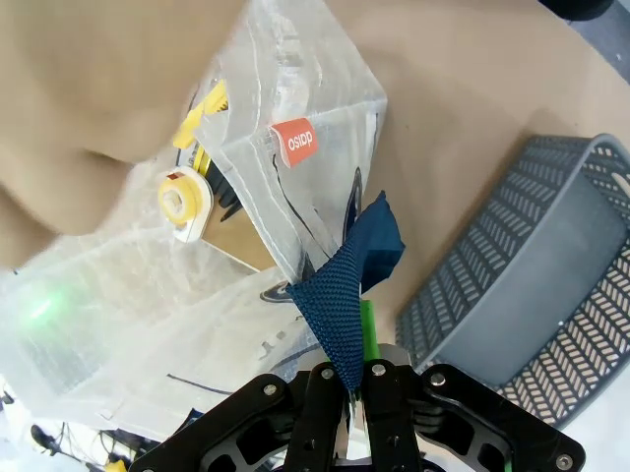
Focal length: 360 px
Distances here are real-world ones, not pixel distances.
The point at (284, 223) and the point at (290, 426) are 6 centimetres apart.
In this photo, of the point at (399, 405) and the point at (362, 340), the more distant one is the point at (362, 340).
Along the camera's viewing axis, the point at (234, 431) is 8 centimetres out.
Out of the point at (429, 397) and the point at (284, 223), closest to the camera is the point at (429, 397).
The camera sees the point at (290, 426) at a depth of 10 centimetres.
